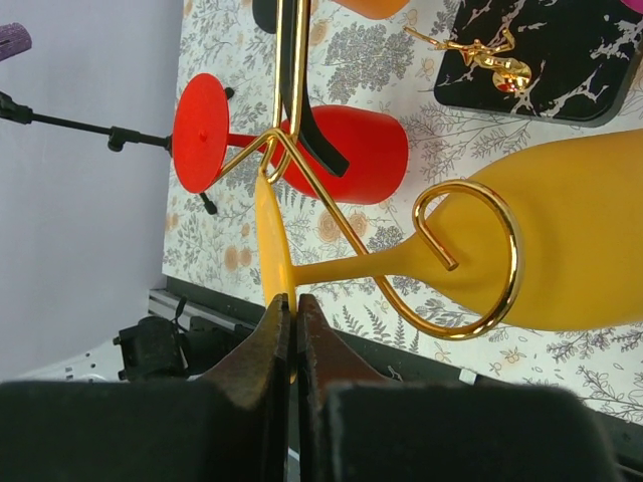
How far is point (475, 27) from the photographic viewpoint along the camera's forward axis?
35.9 cm

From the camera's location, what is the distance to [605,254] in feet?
0.479

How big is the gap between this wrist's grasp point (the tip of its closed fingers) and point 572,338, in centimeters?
25.2

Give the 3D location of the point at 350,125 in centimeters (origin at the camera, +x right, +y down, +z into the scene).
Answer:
(2.1, -8.5, 32.3)

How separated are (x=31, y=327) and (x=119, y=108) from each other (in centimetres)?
43.2

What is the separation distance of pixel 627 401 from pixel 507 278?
221mm

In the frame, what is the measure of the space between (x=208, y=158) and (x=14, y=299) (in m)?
0.655

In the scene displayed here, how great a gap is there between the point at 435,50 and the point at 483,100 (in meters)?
0.088

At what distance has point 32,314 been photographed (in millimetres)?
733

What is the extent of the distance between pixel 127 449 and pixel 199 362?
59.8 cm

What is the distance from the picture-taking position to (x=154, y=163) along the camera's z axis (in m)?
0.861

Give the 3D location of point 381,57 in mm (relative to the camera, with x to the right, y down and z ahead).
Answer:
(61, -190, 455)

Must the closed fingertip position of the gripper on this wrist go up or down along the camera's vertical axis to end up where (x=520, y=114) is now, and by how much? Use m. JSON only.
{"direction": "up", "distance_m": 0.113}

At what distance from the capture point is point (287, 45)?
0.197m

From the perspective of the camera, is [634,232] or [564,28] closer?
[634,232]

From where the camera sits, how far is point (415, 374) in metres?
0.408

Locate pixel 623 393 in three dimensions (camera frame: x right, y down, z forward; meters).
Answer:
(0.195, 0.099, 0.289)

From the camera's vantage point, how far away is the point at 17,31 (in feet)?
1.854

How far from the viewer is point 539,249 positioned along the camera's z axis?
5.84 inches

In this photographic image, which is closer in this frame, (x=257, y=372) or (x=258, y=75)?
(x=257, y=372)

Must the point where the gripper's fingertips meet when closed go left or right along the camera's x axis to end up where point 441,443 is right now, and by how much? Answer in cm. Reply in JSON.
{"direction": "right", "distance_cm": 1.8}

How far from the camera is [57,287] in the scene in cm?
75.8

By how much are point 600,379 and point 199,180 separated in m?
0.297

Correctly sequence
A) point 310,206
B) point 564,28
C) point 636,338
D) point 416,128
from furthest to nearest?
point 310,206, point 416,128, point 564,28, point 636,338

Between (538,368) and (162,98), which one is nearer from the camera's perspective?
(538,368)

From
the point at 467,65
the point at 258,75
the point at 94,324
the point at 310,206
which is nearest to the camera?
the point at 467,65

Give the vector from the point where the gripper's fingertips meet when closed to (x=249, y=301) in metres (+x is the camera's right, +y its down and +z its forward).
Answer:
(-0.093, 0.066, 0.460)
